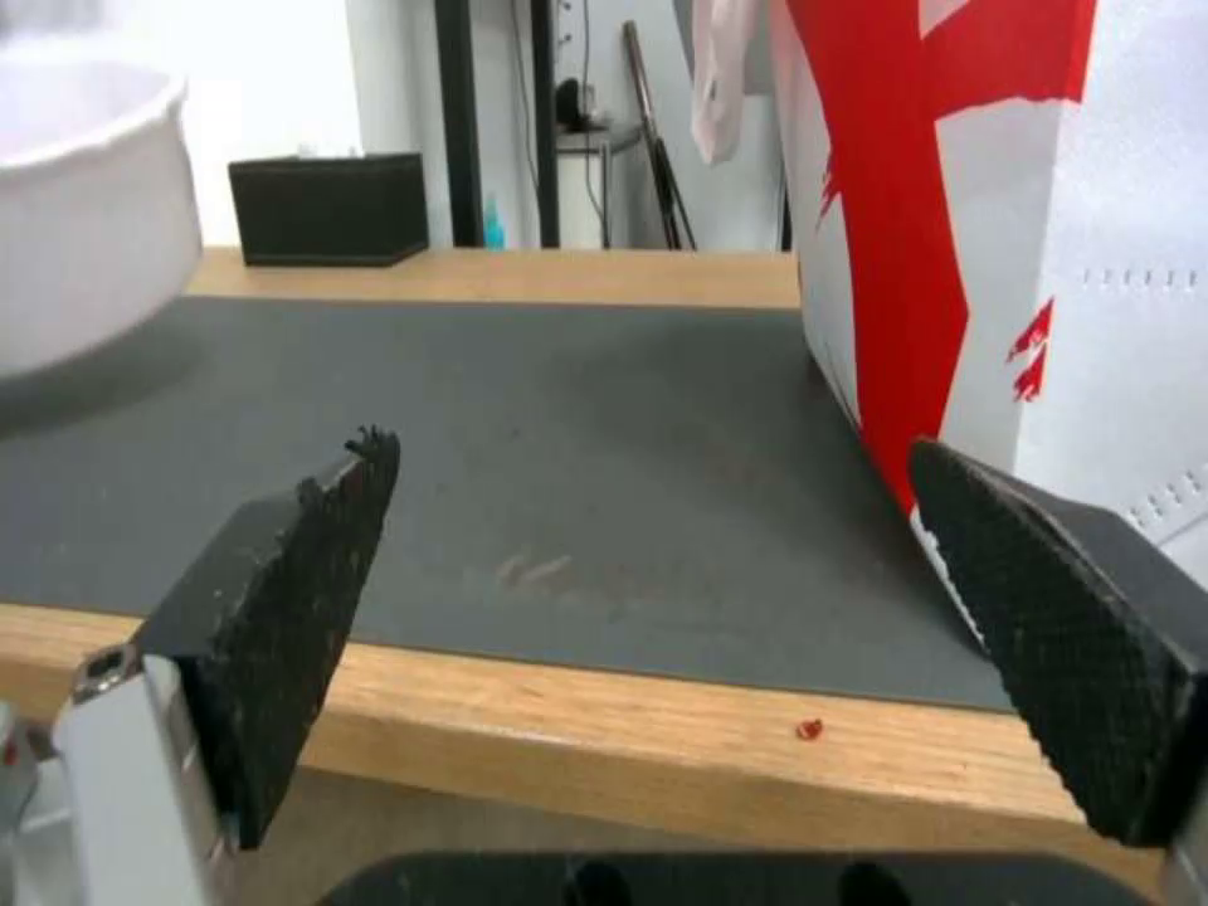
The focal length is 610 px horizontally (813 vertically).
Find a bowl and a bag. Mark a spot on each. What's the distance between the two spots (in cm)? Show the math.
Bowl: pixel (89, 214), depth ≈ 35.7 cm
Bag: pixel (1008, 227), depth ≈ 18.7 cm
Offset in the image plane ≈ 42.8 cm
Depth offset = 35.7 - 18.7 = 17.0 cm
Distance = sqrt(offset in the image plane^2 + depth offset^2) = sqrt(42.8^2 + 17.0^2) = 46.1 cm
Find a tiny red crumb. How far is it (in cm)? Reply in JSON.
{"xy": [810, 729], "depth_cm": 20.4}
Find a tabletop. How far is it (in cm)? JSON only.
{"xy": [604, 716], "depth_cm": 20.8}
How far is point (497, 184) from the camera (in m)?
1.388
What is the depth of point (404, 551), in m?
0.274
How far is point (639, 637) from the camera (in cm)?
23.1
